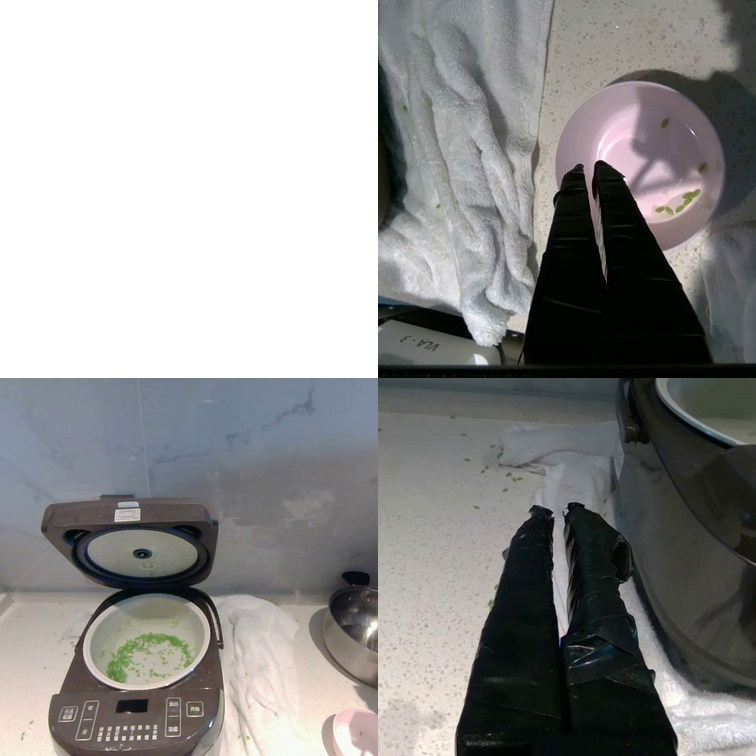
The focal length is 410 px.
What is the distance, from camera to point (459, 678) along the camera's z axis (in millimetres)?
328

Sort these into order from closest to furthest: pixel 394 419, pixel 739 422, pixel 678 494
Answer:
1. pixel 678 494
2. pixel 739 422
3. pixel 394 419

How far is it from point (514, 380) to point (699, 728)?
1.789ft

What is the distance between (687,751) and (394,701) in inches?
8.56

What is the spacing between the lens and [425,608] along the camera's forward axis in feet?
1.210

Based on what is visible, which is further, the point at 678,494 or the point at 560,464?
the point at 560,464

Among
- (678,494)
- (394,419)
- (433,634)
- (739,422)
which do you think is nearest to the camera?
(678,494)

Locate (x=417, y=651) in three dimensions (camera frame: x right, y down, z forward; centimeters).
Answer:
(-12.7, 7.2, 33.7)

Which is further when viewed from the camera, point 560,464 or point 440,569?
point 560,464

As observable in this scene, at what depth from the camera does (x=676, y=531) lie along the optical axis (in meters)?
0.290

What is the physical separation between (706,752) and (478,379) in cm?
57.9

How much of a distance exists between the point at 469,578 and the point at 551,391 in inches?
14.97

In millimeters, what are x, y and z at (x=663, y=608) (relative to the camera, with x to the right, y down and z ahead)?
(71, 31, 324)

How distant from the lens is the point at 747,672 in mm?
289

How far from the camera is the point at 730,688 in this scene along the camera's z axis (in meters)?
0.337

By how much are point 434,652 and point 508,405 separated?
0.445 metres

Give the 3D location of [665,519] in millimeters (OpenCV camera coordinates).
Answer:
(69, -34, 303)

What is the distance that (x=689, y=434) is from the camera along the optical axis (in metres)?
0.314

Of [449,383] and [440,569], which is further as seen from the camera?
[449,383]

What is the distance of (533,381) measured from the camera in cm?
63.0

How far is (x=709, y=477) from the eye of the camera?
253 millimetres

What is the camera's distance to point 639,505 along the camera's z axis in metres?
0.361

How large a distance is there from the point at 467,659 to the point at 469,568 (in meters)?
0.106
